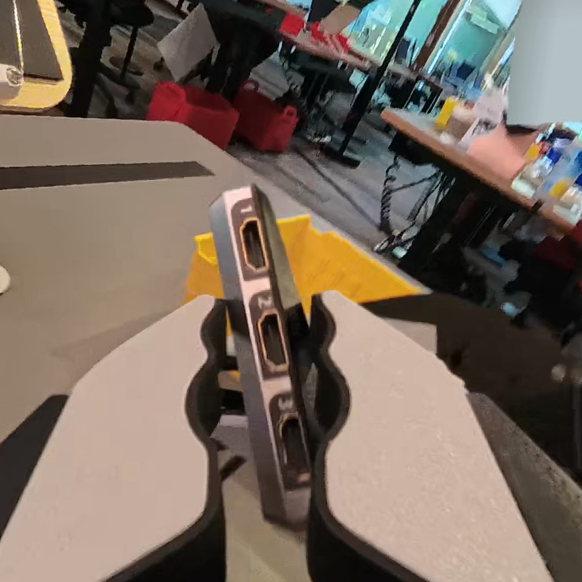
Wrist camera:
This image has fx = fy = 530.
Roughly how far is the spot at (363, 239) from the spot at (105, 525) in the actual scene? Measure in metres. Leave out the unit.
3.284
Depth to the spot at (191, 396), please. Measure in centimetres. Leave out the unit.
9.1
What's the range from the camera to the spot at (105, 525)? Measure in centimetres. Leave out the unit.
6.7
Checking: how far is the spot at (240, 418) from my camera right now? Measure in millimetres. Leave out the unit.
188
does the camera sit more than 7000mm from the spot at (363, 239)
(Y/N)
N
